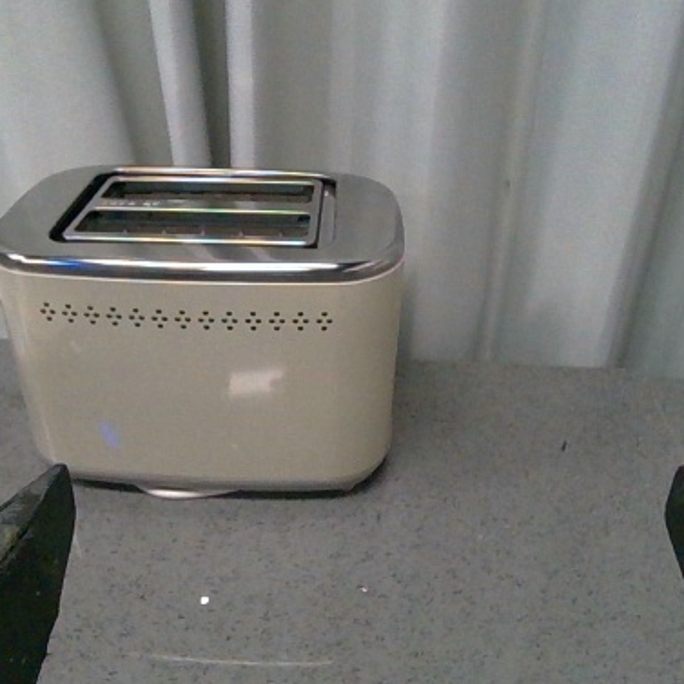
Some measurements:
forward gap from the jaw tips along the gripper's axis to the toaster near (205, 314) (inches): 11
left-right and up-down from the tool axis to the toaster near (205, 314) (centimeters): left 6 / down 13
